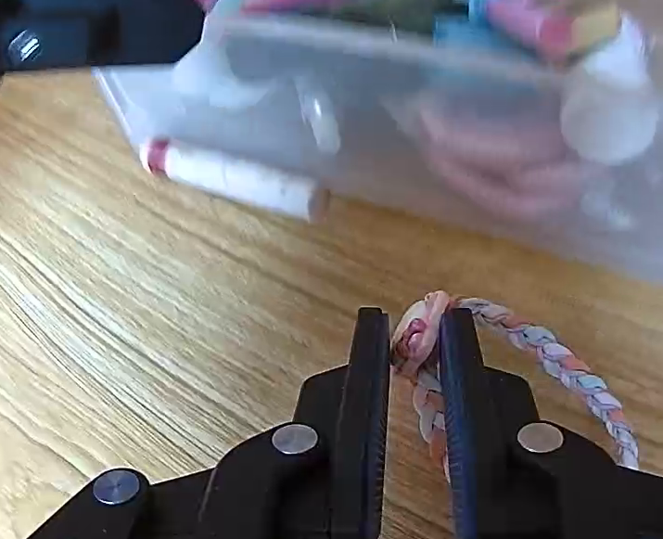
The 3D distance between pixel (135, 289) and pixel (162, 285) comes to 1.1 cm.
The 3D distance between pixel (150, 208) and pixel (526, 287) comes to 14.8 cm.
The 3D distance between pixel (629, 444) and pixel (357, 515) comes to 9.0 cm.
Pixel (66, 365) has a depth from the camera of 19.0 cm.
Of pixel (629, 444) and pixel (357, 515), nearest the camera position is pixel (357, 515).
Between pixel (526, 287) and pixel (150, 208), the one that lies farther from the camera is pixel (150, 208).
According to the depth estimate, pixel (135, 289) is 20.3 cm from the camera.
